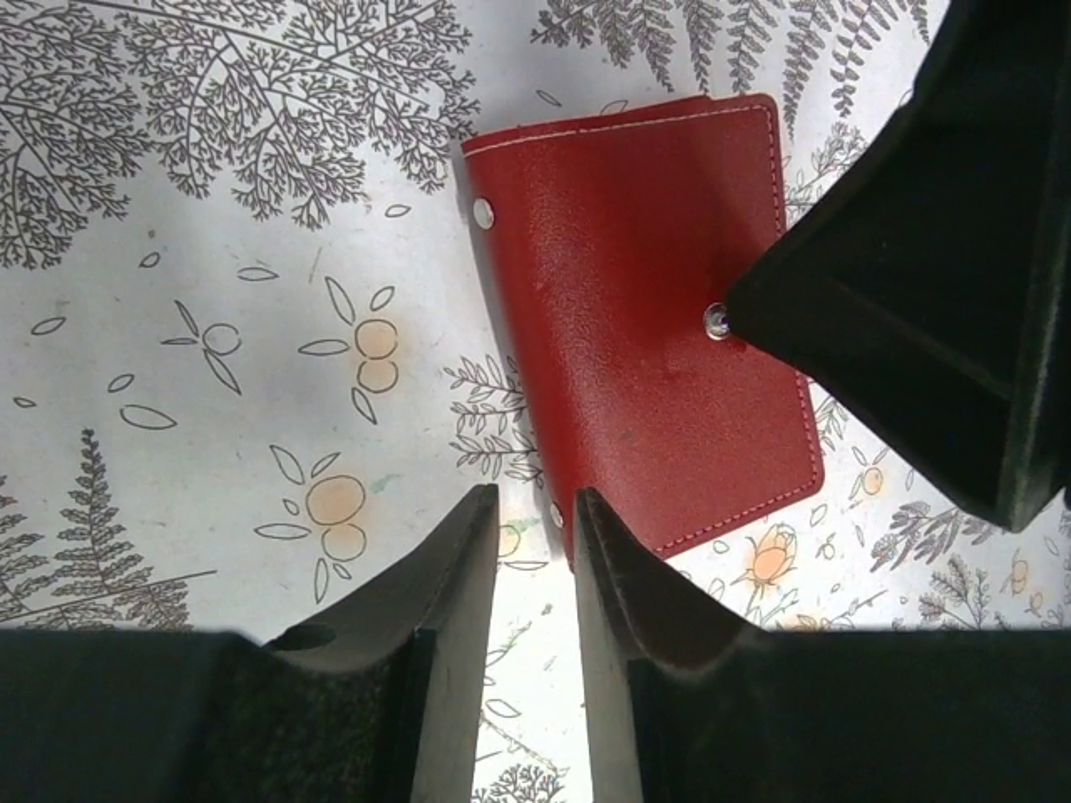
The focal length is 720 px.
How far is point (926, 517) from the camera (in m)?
0.252
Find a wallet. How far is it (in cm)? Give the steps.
Position in the image: (630, 199)
Edges: (617, 114), (690, 546)
Span in pixels = sqrt((690 - 617)**2 + (546 - 114)**2) = 438 px
True span ~ 10.3 cm
Distance = focal length * true span / span in pixels = 720 * 10.3 / 438 = 16.9 cm
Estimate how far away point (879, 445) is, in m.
0.237
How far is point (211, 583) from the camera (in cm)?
14.9
